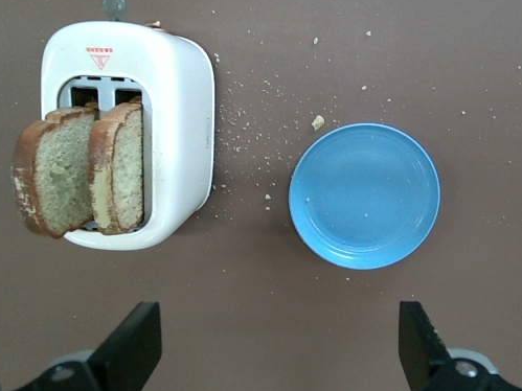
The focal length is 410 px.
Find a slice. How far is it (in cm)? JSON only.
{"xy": [48, 167], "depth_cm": 32.6}
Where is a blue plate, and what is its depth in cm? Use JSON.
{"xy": [364, 188], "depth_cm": 54.7}
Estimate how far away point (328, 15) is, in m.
0.515
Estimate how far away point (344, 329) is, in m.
0.588
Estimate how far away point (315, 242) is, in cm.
54.6
